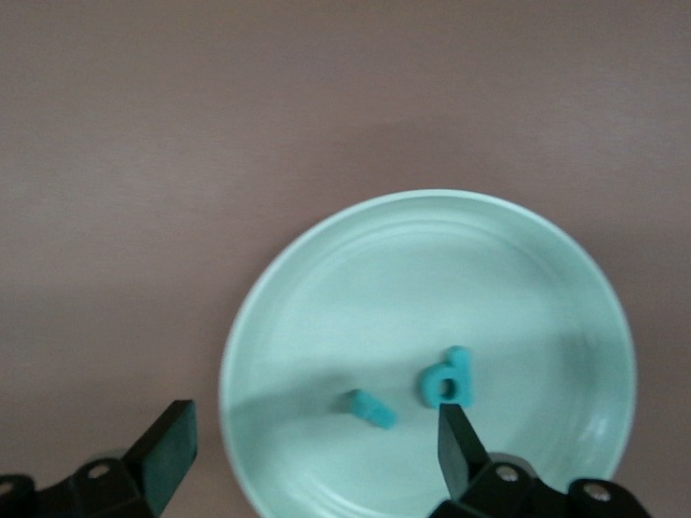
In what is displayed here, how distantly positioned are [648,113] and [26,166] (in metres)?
0.318

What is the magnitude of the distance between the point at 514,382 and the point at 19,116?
11.24 inches

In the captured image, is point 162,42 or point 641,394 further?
point 641,394

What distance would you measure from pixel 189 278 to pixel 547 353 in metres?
0.191

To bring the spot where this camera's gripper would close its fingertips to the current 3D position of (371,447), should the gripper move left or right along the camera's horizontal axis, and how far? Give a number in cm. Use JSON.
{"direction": "right", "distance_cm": 2.3}

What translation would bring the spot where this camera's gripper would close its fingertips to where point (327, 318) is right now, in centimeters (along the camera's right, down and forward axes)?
(0.0, -3.0, 5.0)

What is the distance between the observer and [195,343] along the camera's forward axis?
218 mm

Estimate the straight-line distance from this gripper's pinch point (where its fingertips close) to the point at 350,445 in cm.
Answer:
7.0

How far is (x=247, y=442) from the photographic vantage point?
200 millimetres

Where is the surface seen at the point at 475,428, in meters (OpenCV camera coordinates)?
(0.068, 0.090, 0.223)

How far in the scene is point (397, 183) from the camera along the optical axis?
0.214 meters

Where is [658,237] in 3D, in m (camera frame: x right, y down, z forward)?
(0.166, -0.012, 0.221)

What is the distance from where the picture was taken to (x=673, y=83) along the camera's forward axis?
214 millimetres

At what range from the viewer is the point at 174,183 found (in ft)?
0.688

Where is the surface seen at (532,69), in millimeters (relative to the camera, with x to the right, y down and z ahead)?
(94, -97, 211)

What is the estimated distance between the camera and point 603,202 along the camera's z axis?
8.60 inches

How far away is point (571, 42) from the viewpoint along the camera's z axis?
210 mm

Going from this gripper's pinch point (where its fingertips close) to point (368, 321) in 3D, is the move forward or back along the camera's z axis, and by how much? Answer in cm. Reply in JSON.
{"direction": "forward", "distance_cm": 5.2}

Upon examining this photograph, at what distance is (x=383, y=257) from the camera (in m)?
0.211

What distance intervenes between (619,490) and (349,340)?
0.136 m

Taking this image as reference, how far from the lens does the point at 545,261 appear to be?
0.205 metres

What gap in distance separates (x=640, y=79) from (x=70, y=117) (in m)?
0.289

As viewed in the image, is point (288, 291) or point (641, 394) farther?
point (641, 394)
